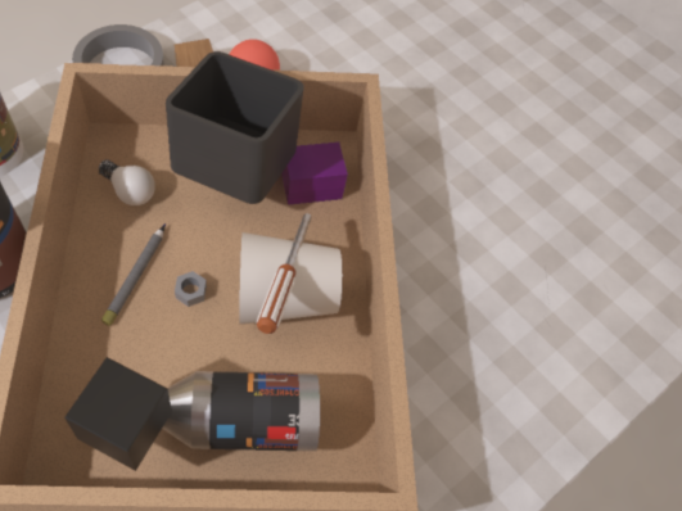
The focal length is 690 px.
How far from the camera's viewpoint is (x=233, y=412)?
50.1 centimetres

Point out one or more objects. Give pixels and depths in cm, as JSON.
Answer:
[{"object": "bin", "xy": [240, 109], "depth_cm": 64.1}, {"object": "cube", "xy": [120, 412], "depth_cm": 44.9}, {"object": "bottle", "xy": [245, 411], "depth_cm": 50.2}]

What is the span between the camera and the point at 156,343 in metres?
0.579

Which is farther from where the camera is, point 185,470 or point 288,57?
point 288,57

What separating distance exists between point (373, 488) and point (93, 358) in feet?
0.832

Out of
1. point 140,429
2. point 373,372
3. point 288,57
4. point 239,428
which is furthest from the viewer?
point 288,57

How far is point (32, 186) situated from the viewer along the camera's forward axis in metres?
0.644

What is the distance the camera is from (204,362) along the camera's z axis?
0.576m

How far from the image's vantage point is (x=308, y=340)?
59.9 centimetres

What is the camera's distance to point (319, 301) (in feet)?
1.837

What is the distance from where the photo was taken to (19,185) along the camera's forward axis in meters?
0.643

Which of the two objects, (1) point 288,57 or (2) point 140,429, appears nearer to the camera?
(2) point 140,429

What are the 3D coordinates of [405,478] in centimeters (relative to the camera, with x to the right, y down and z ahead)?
(4.3, 15.3, 48.0)

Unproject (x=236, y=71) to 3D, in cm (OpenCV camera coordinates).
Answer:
(-9.3, -16.5, 60.8)

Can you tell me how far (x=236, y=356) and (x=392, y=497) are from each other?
0.601 ft

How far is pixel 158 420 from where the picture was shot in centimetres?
47.7

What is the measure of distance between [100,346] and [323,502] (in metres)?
0.238

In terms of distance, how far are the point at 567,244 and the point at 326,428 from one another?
0.986 ft
